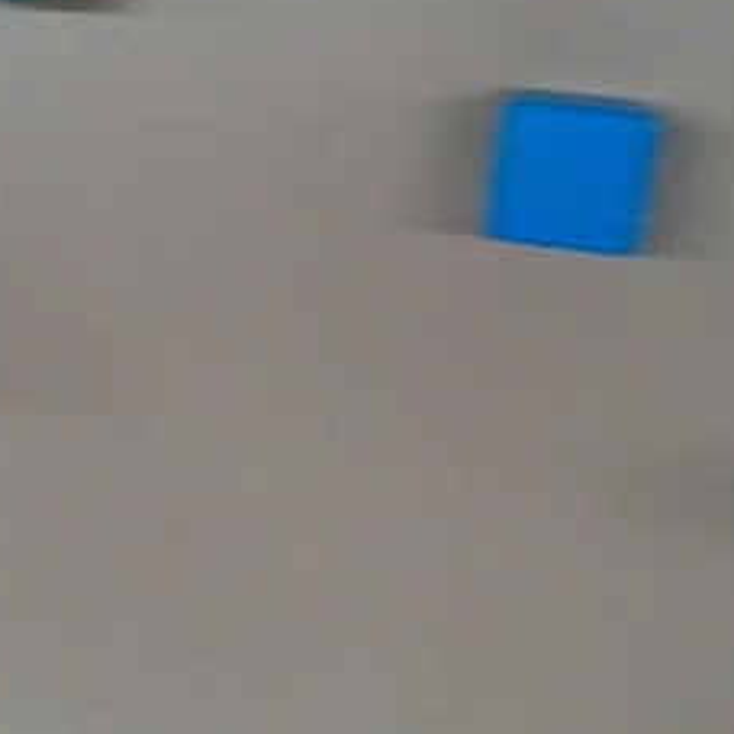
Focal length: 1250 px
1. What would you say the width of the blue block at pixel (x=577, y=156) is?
5.4 cm.
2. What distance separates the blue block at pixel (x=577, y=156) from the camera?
42.8 cm.
